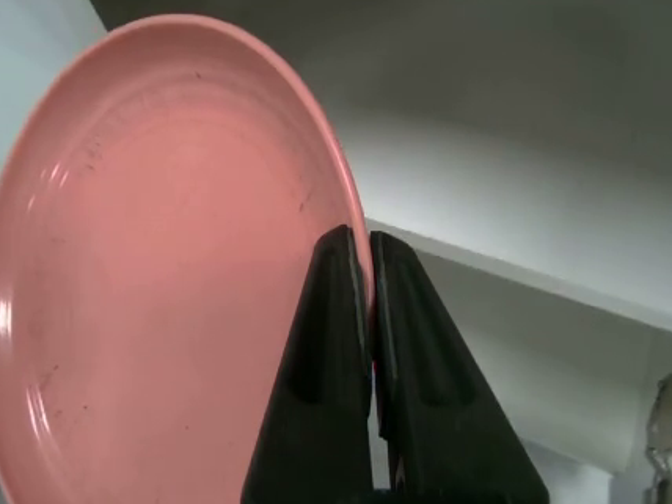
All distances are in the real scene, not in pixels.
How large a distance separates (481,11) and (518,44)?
0.153ft

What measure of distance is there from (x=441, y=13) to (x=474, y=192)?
176 millimetres

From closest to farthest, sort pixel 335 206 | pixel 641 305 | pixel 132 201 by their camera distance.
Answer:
pixel 335 206
pixel 132 201
pixel 641 305

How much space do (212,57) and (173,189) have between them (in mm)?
42

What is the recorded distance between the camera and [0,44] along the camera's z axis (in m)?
0.233

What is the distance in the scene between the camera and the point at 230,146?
15.0 centimetres

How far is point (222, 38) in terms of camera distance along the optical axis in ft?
0.448

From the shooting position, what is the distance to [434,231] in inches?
12.12

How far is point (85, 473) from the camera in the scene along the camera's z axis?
0.566 feet

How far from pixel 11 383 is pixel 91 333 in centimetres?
3.9

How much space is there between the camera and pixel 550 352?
1.737ft

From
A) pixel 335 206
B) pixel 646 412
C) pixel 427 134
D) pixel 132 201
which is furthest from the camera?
pixel 646 412

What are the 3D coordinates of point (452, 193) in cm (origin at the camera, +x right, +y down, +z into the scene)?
(7.2, -3.6, 32.1)

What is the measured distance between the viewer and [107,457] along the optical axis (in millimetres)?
170

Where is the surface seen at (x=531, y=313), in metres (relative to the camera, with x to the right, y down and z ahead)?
(0.208, 0.066, 0.556)

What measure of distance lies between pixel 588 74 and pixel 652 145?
0.237ft

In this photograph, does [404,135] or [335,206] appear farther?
[404,135]

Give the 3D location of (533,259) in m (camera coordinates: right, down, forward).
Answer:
(0.109, 0.004, 0.289)

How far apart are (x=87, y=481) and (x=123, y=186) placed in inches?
4.00

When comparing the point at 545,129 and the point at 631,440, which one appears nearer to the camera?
the point at 545,129

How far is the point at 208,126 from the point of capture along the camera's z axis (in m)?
0.153

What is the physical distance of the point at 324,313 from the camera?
0.095 meters

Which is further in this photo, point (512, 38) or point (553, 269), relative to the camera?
point (512, 38)
